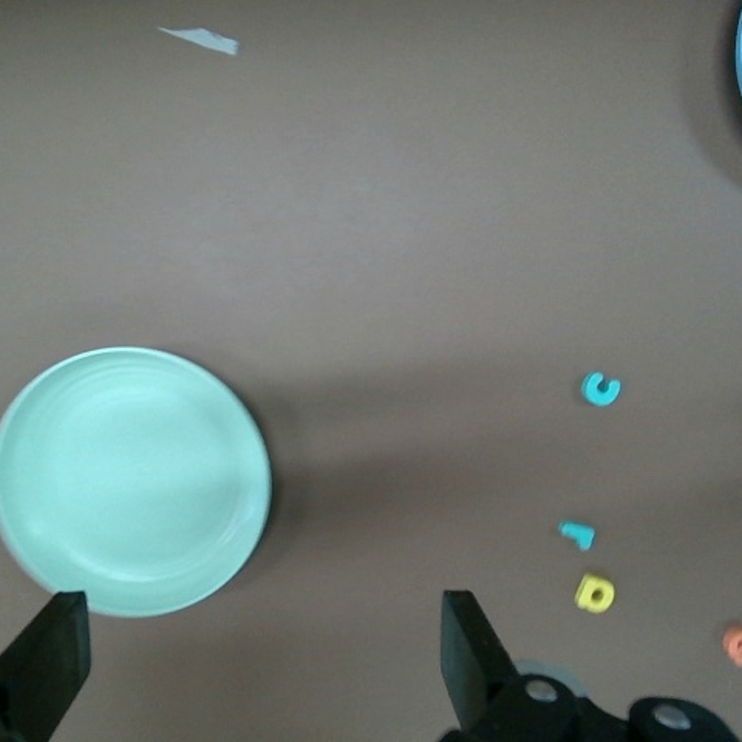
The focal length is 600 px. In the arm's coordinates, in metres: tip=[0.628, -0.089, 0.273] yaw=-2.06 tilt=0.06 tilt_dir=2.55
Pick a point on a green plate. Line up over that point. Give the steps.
Green plate: at (130, 478)
Going straight down, the gripper lands at: (293, 404)
Error right in the image ≈ -0.121 m
Error up in the image ≈ -0.052 m
Image right, in the arm's axes = (cos(yaw), sin(yaw)) = (cos(-2.06), sin(-2.06)) = (-0.470, -0.883)
Image up, in the arm's axes = (-sin(yaw), cos(yaw)) = (0.883, -0.470)
Move = error right * image right + error up * image up = -0.121 * (-0.470, -0.883) + (-0.052) * (0.883, -0.470) = (0.011, 0.131) m
New position = tip + move = (0.628, -0.089) + (0.011, 0.131) = (0.639, 0.042) m
Length of the move = sqrt(0.011^2 + 0.131^2) = 0.131 m
Lined up already (within 0.02 m)? 0.131 >= 0.02, so no
